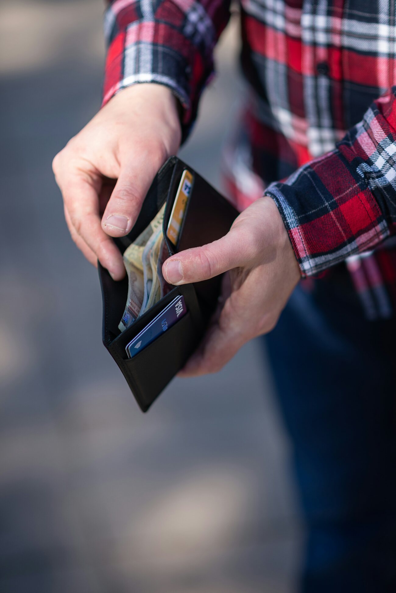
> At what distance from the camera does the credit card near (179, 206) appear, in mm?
495 mm.
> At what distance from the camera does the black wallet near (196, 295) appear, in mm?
484 mm.
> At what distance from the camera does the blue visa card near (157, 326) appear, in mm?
462 mm.
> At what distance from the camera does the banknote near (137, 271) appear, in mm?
504 mm.
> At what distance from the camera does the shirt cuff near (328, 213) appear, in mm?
466 mm.
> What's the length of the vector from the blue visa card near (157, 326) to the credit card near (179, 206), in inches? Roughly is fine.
4 in.
